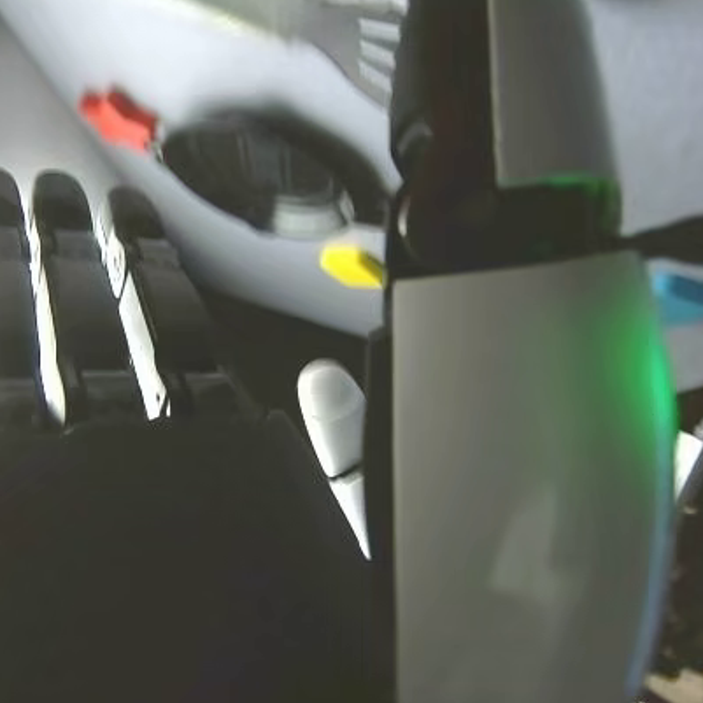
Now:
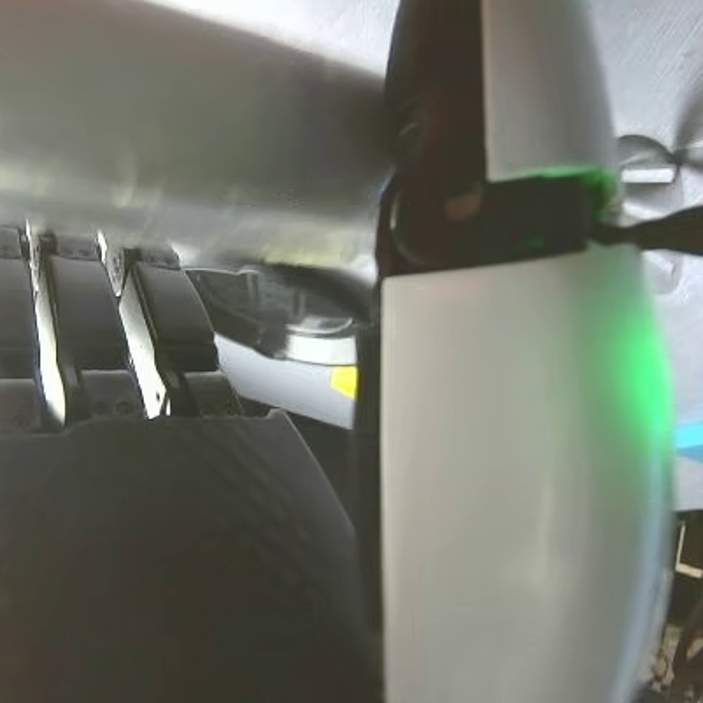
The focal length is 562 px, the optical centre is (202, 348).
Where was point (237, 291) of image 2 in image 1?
[228, 159]
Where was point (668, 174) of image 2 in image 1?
out of view
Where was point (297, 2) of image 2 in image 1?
out of view
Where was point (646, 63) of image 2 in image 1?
out of view
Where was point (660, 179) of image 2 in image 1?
out of view
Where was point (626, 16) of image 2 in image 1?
out of view
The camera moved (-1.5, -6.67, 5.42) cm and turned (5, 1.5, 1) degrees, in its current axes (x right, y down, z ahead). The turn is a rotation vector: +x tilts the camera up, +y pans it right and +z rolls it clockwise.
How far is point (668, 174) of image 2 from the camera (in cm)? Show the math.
In image 1: out of view, so can't triangulate
Depth ≈ 17.1 cm
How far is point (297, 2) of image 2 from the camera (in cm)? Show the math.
In image 1: out of view, so can't triangulate
Depth ≈ 16.4 cm
